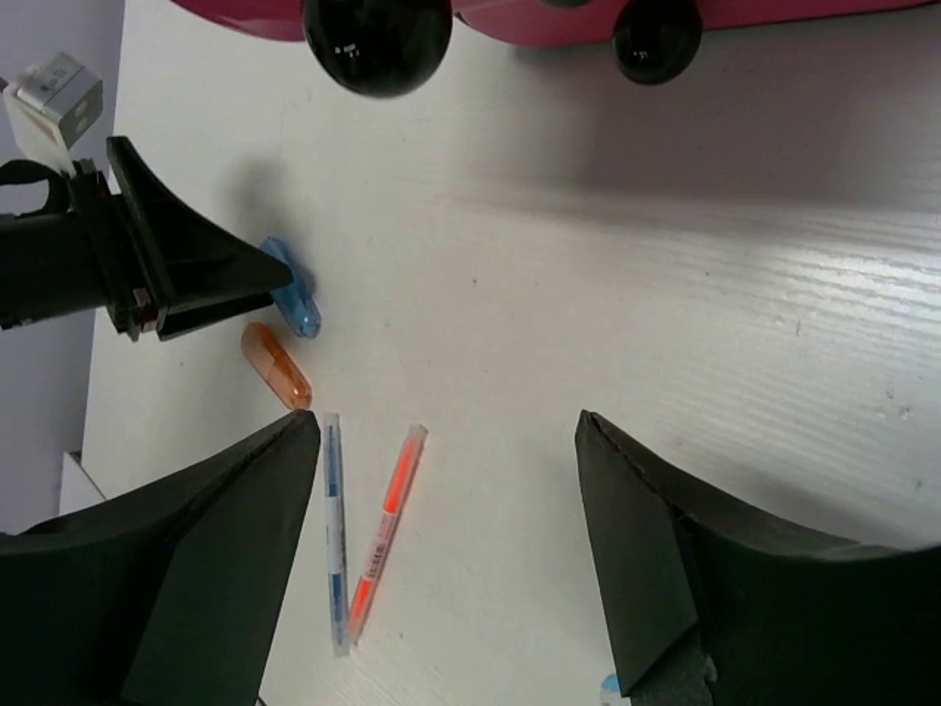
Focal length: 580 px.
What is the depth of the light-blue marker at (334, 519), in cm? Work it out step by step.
Actual size ~ 15.5 cm
Edges: (330, 413), (341, 654)
Size in pixels = sqrt((341 - 330)**2 + (654 - 413)**2) = 241 px
Distance from the camera = focal length * actual size / size in pixels = 580 * 15.5 / 241 = 37.3 cm
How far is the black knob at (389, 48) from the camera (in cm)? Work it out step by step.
Actual size ~ 2.7 cm
Edges: (312, 48), (446, 48)
Size in pixels = 446 - 312 = 134 px
Distance from the camera = focal length * actual size / size in pixels = 580 * 2.7 / 134 = 11.7 cm
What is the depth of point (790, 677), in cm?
5.8
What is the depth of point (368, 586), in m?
0.344
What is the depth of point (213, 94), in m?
0.489
